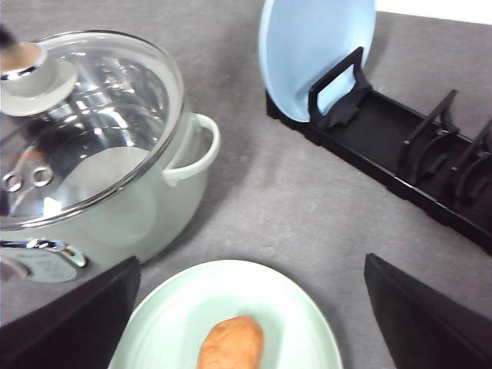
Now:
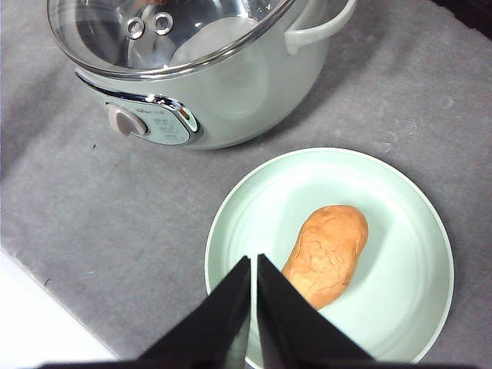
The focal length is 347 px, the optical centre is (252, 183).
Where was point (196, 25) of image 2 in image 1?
[81, 157]
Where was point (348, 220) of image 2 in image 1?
[243, 332]
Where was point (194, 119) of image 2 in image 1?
[80, 255]
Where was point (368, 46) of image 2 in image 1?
[243, 165]
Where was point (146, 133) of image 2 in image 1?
[28, 276]
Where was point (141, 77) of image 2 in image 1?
[22, 226]
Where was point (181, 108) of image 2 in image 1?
[66, 247]
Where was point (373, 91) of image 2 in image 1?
[252, 202]
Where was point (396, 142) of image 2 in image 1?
[277, 245]
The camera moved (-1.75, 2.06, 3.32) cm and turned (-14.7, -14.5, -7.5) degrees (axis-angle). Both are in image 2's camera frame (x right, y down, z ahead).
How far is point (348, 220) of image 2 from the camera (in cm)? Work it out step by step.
In image 1: (243, 332)
Lens distortion: small
Without the rotation = (243, 332) rotated by (14.7, 14.5, 7.5) degrees = (317, 240)
Parallax in x = 317 − 348 = -31 px
Pixels from centre = 317 − 252 = 65 px
Depth = (focal length × move right − pixels from centre × move ahead) / parallax = (347 × (-1.75) − 65 × 3.32) / (-31) = (-607.25 − 215.8) / (-31) = -823.05 / (-31) = 26.5 cm
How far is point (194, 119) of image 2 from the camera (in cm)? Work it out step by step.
In image 1: (80, 255)
Lens distortion: small
Without the rotation = (80, 255) rotated by (14.7, 14.5, 7.5) degrees = (179, 147)
Parallax in y = 147 − 119 = 28 px
Pixels from centre = 147 − 183 = -36 px
Depth = (focal length × move down − pixels from centre × move ahead) / parallax = (347 × 2.06 − (-36) × 3.32) / 28 = (714.82 − (-119.52)) / 28 = 834.34 / 28 = 29.8 cm
